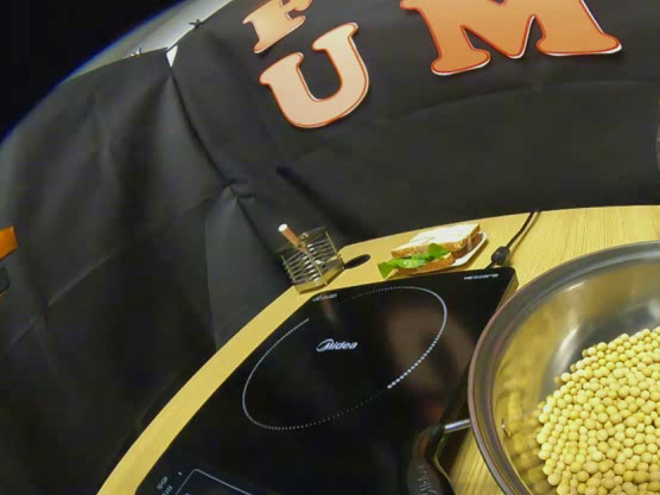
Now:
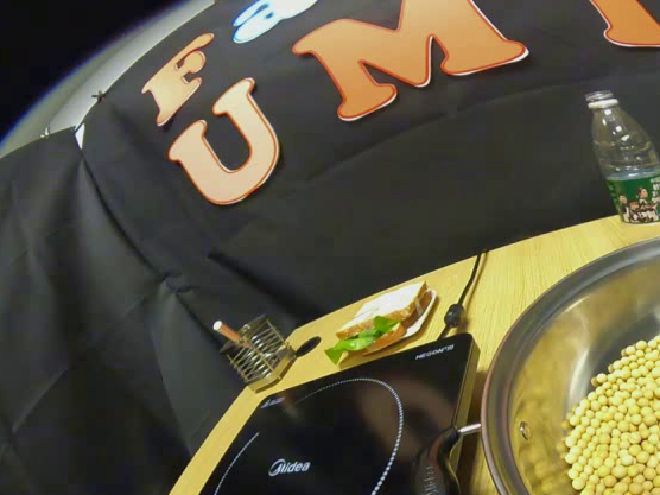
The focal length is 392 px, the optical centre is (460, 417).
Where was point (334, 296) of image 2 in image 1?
[387, 224]
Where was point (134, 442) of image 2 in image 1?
[166, 331]
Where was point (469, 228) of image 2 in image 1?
[527, 188]
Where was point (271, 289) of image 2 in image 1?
[329, 208]
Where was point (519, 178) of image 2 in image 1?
[584, 154]
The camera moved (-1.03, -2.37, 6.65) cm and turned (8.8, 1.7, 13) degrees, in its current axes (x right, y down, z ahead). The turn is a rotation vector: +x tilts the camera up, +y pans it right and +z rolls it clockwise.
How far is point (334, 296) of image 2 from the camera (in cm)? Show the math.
Match in image 1: (387, 224)
Lens distortion: too large to triangulate
Depth by eye ≈ 79.5 cm
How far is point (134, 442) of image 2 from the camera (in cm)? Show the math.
Match in image 1: (166, 331)
Lens distortion: too large to triangulate
Depth by eye ≈ 71.3 cm
